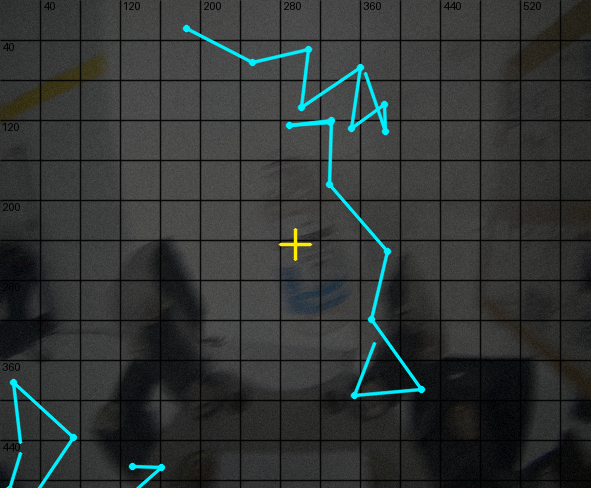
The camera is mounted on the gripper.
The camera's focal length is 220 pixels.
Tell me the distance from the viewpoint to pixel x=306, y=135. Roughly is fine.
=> The camera's distance to pixel x=306, y=135 comes out to 23 centimeters.
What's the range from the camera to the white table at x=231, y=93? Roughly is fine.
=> The scene depth at the white table at x=231, y=93 is 24 centimeters.
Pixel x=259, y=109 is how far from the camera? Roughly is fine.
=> The range from the camera to pixel x=259, y=109 is 23 centimeters.
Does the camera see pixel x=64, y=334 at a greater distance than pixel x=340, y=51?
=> yep
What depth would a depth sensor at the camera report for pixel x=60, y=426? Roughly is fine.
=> Along the camera's viewing axis, pixel x=60, y=426 is 161 centimeters out.
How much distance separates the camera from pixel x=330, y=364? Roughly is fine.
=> The depth of pixel x=330, y=364 is 96 centimeters.
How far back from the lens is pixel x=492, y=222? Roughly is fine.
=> Pixel x=492, y=222 has a depth from the camera of 21 centimeters.
